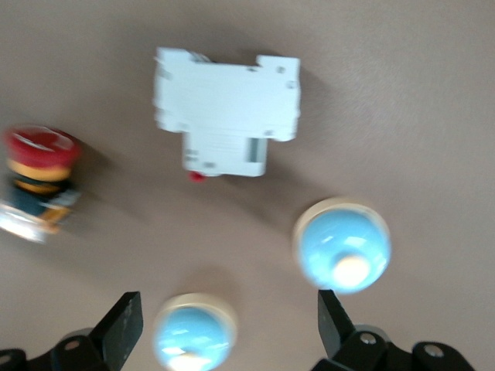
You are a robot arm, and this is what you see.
(1) I'm trying to aim at the red button located at (36,146) — tell me the sideways and up/down shift. Reply in plain English.
Solution: That's 12.5cm to the left and 8.2cm up.
(2) Is the red button located at (36,146) beyond where the jaws end up after a 2cm advance along their pointing direction? Answer yes or no.
Solution: yes
